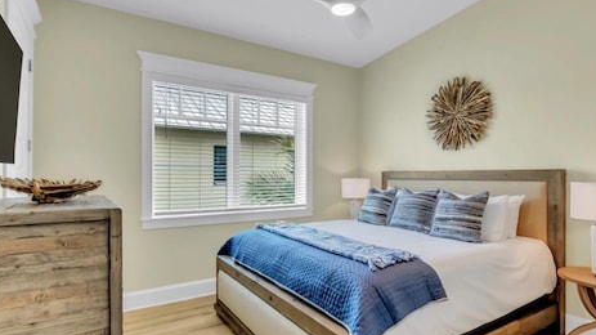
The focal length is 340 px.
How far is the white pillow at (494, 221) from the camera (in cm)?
269.9
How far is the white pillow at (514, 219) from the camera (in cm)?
279.3
